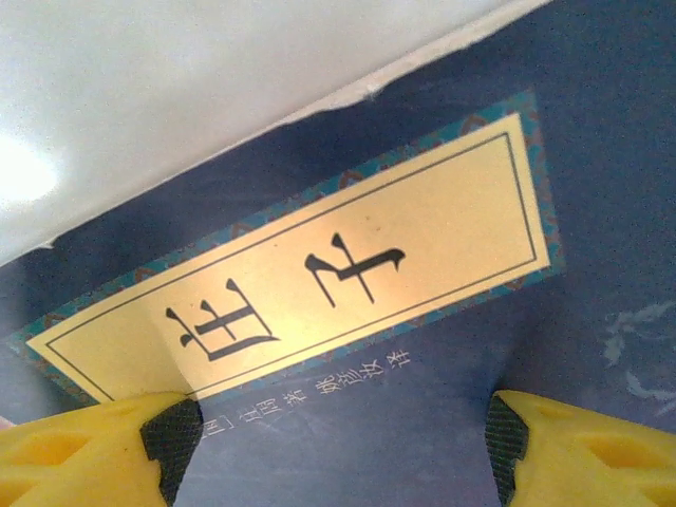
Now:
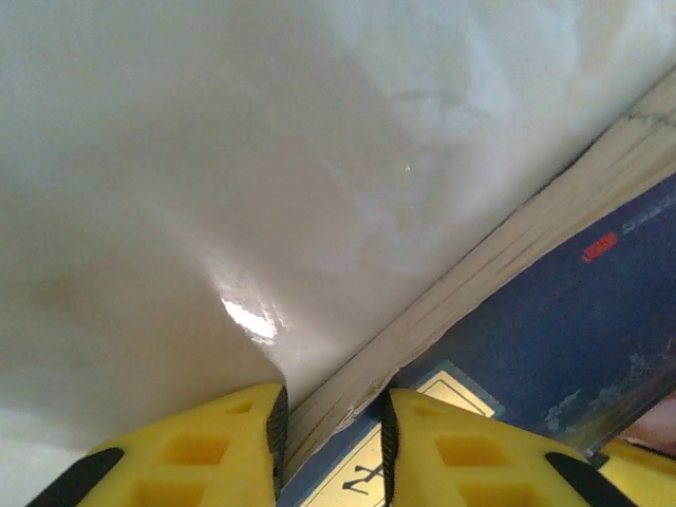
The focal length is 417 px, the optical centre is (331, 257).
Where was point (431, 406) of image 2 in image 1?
on the gripper
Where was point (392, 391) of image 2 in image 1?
on the gripper
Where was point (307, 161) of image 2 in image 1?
out of view
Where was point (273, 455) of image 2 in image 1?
on the gripper
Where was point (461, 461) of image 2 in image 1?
on the gripper
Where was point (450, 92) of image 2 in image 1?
out of view
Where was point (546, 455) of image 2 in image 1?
on the gripper
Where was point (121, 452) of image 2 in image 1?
on the gripper
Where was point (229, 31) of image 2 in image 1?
out of view
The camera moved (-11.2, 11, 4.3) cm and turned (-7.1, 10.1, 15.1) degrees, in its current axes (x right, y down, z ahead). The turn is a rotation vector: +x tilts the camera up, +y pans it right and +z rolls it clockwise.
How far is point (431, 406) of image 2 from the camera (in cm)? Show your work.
Match in image 1: it moves with the camera, so can't triangulate
Estimated depth ~ 8.0 cm
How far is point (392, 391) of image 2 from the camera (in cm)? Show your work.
Match in image 1: it moves with the camera, so can't triangulate
Estimated depth ~ 8.7 cm
